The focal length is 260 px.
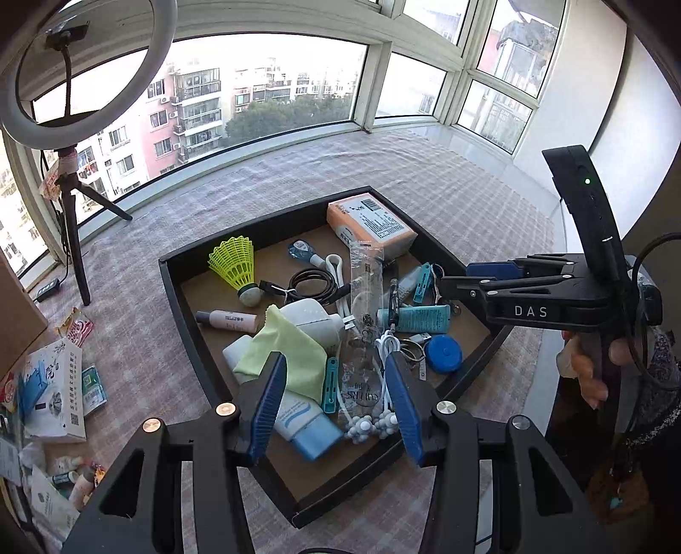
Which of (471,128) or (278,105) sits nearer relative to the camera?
(278,105)

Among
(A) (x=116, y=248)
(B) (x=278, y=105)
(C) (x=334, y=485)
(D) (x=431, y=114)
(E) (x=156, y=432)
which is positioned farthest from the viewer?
(D) (x=431, y=114)

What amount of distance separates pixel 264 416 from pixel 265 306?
0.234 meters

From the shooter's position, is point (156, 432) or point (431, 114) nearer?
point (156, 432)

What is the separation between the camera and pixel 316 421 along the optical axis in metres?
0.211

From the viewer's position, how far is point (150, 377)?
22.6cm

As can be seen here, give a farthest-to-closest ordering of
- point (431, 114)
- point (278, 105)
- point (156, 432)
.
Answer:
point (431, 114)
point (278, 105)
point (156, 432)

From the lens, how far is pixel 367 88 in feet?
2.075

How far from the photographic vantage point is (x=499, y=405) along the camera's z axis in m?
0.267

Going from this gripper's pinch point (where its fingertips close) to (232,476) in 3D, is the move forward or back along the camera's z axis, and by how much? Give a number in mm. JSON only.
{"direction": "back", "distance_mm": 79}

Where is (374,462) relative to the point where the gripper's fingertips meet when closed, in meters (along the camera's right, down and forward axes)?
(0.031, 0.106, 0.047)

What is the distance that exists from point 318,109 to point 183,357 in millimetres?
697

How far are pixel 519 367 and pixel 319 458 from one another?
30.4 centimetres

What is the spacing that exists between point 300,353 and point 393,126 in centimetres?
97.1

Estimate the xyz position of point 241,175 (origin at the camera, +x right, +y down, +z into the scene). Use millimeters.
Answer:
(-196, -233, 480)

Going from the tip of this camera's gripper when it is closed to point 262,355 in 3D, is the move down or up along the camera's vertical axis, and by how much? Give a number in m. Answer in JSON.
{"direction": "down", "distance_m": 0.028}

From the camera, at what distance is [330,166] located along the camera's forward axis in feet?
1.794

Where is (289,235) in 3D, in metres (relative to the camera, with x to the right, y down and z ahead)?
(-0.070, -0.079, 0.376)

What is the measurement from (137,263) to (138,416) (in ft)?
0.752

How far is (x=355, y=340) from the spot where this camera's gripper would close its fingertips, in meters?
0.136

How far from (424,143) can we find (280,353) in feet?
3.069

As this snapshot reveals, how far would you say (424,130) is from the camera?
92.3 centimetres

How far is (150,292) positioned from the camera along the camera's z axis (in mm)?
289

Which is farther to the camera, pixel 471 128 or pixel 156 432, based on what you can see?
pixel 471 128

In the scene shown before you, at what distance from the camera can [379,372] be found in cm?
25.2

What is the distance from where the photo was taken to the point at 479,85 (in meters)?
0.894

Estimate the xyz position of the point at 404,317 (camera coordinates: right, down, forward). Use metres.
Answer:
(0.080, 0.034, 0.301)
